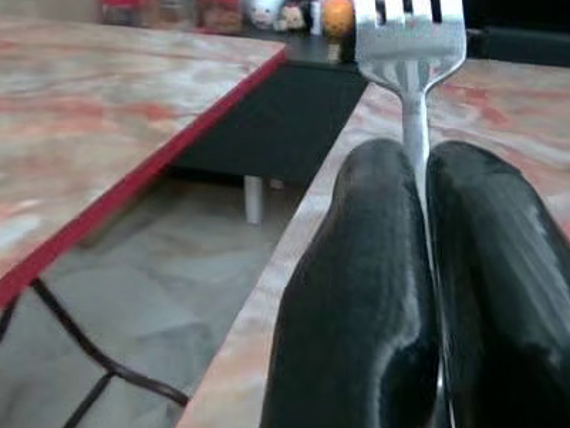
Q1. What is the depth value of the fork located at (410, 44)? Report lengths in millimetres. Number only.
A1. 121

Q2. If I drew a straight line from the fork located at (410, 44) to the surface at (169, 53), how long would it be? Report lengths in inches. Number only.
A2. 30.2

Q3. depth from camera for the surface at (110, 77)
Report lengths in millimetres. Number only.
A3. 705

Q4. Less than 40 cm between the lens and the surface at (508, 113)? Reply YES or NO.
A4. NO

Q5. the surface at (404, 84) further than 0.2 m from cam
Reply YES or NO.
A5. NO

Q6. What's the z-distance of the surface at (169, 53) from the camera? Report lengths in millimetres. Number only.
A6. 839

